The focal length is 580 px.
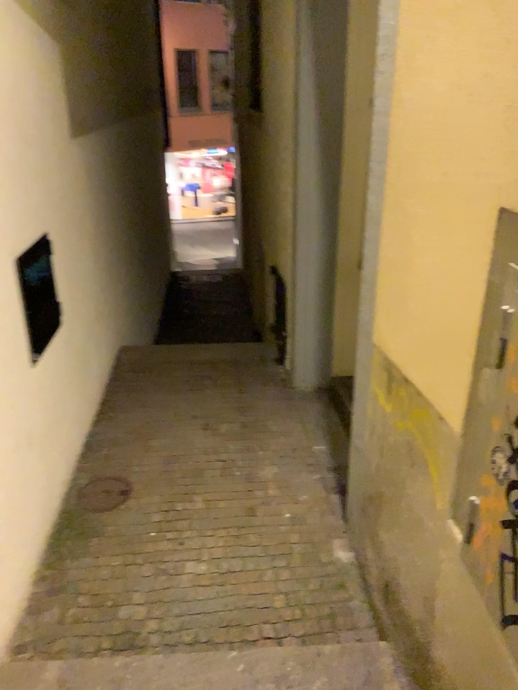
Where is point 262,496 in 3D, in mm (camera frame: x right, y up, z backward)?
(20, -833, -3020)

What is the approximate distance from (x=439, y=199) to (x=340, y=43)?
7.24 ft

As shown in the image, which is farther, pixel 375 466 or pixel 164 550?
pixel 164 550

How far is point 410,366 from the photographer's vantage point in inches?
70.7

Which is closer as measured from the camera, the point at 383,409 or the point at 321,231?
the point at 383,409

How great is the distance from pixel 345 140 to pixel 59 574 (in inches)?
110

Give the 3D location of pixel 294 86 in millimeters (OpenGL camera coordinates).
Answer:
(233, 1616, -3697)

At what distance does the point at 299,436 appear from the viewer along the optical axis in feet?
11.6

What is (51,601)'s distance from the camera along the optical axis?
2.40 meters

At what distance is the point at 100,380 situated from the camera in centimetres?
386

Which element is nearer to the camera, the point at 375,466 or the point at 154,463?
the point at 375,466

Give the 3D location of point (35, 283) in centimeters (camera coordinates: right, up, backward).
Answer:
(-95, 23, -245)

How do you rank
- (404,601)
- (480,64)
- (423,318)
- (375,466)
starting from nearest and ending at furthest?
(480,64), (423,318), (404,601), (375,466)

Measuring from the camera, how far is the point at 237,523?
2828 mm

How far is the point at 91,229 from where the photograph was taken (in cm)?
371

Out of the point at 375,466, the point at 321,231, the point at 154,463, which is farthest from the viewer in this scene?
the point at 321,231

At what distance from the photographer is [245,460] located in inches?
131

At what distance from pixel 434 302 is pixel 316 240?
2236 millimetres

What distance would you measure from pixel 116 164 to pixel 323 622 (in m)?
3.63

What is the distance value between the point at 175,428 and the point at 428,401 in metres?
2.28

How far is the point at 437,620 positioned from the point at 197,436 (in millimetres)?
2129

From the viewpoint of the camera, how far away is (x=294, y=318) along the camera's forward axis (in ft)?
13.4

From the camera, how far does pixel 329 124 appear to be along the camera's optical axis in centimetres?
349
